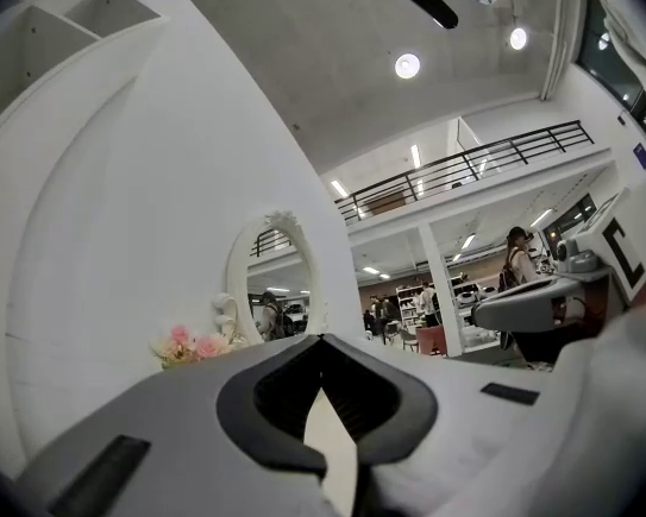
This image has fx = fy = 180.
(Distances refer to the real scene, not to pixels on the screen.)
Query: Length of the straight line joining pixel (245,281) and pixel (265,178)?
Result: 60.5 cm
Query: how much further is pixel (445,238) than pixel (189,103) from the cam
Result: 390.8 cm
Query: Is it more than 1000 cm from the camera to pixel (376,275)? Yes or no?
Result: No
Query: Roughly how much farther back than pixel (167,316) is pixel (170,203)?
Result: 5.9 cm
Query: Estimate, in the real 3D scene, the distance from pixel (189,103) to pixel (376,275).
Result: 684.5 cm
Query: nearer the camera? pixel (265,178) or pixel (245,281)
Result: Pixel (245,281)
